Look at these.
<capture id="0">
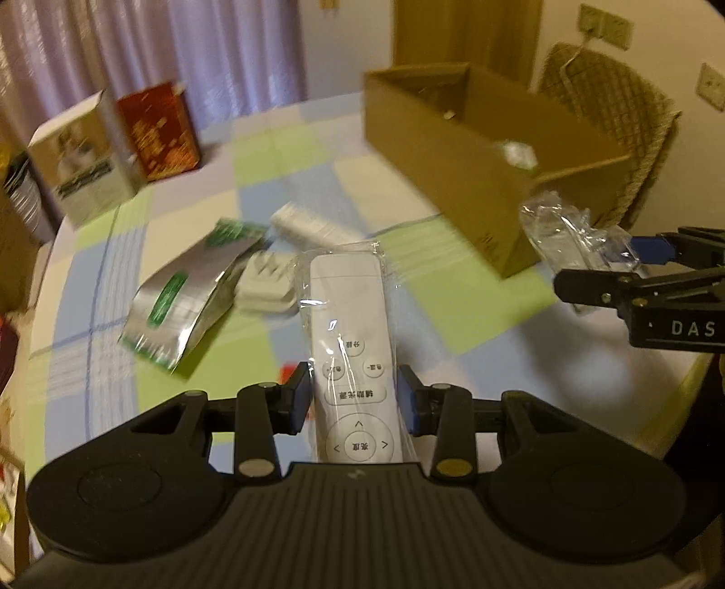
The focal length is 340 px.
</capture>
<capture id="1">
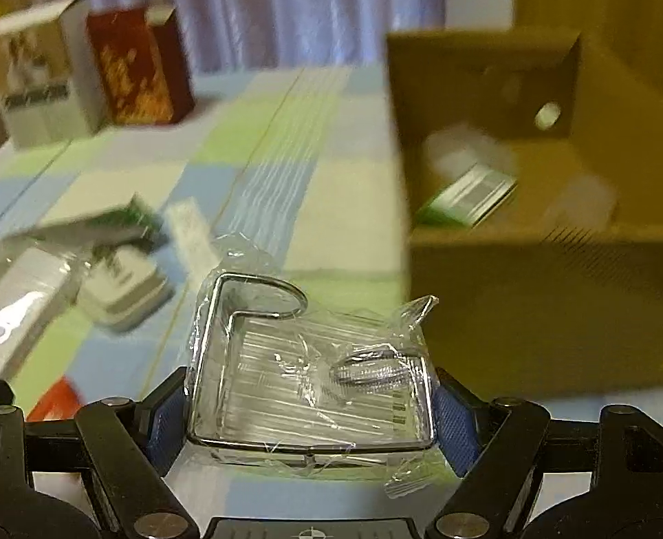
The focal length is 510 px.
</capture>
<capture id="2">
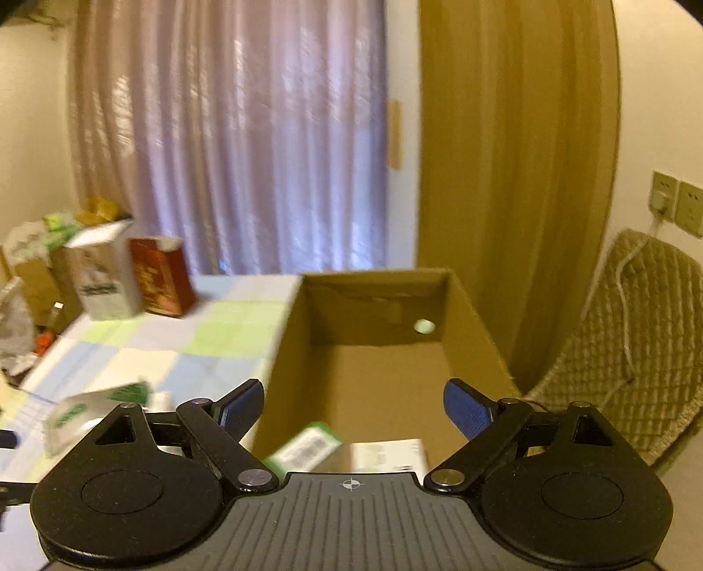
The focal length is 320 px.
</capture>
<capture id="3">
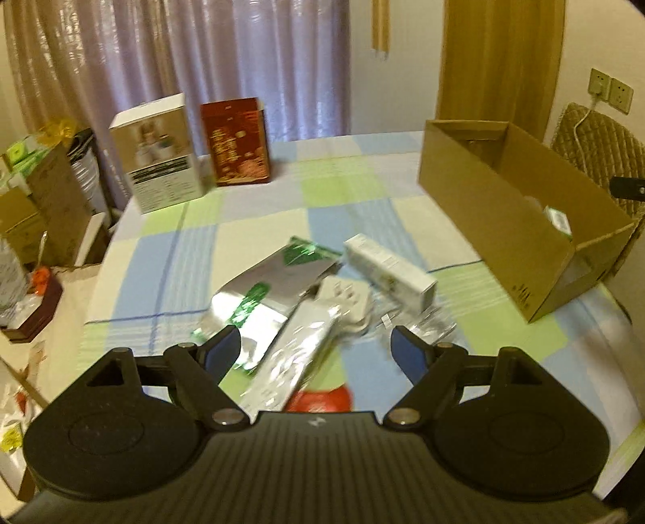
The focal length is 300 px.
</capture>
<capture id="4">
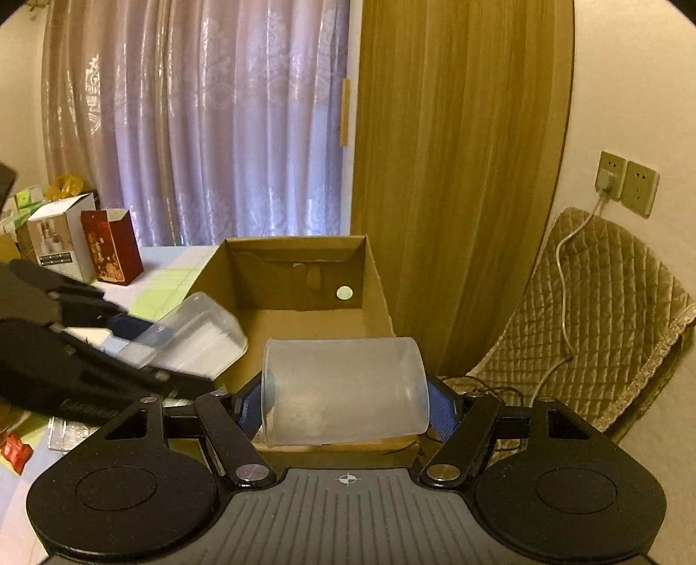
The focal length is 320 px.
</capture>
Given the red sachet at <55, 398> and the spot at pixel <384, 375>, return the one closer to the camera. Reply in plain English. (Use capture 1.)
the spot at pixel <384, 375>

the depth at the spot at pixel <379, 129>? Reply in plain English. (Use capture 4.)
Somewhere near 23.2 in.

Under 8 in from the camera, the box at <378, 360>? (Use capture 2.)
No

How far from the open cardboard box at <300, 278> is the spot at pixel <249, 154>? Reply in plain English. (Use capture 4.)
That's roughly 46.3 in.

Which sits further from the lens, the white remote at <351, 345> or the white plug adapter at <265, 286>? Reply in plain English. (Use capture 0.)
The white plug adapter, it's more distant.

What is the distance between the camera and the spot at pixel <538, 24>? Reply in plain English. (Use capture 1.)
26.0 in from the camera.

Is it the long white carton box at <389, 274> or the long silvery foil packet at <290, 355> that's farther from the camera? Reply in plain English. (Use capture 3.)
The long white carton box is further.

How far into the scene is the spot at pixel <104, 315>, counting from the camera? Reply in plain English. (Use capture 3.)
Depth: 13.3 in.

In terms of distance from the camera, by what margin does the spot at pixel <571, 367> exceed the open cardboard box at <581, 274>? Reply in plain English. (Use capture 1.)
by 1.8 in

